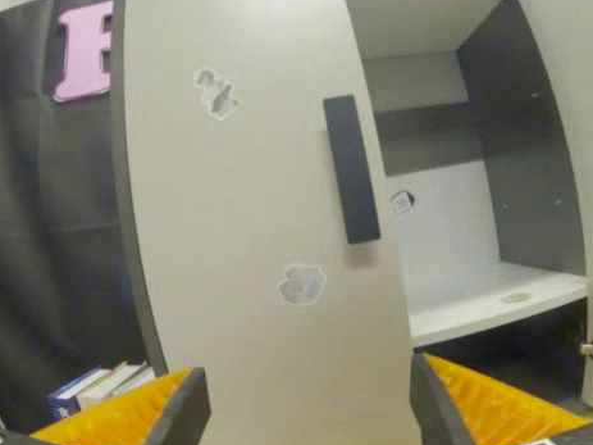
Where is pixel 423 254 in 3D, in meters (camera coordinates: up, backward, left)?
(-0.067, -0.684, -0.218)

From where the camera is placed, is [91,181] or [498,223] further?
[91,181]

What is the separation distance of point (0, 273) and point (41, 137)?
16.17 inches

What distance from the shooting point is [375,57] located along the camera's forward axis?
0.669 m

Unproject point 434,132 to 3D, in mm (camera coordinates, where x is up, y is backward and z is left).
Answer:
(176, -681, -247)

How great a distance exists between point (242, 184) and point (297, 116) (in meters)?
0.090

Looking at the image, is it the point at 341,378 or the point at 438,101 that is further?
the point at 438,101

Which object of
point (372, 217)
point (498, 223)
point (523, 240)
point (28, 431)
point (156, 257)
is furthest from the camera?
point (28, 431)

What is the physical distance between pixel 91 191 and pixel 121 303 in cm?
31.0

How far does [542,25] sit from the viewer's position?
1.246ft

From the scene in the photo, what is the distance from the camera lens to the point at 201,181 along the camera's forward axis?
0.382 m

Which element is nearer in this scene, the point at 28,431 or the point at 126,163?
the point at 126,163

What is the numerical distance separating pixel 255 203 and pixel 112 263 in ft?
2.186

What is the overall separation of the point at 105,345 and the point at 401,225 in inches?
30.68

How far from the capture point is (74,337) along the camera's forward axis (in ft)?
2.940

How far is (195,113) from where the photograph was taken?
0.382 m

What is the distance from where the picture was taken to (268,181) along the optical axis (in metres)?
0.379

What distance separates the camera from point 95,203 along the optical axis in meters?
0.887

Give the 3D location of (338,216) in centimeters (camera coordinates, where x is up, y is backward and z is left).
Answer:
(0.6, -37.5, -3.9)

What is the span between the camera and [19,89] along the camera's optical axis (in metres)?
0.871

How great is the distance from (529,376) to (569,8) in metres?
0.588

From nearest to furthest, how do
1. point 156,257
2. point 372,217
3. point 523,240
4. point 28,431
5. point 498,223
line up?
point 372,217
point 156,257
point 523,240
point 498,223
point 28,431

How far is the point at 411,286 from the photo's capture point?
0.666 m
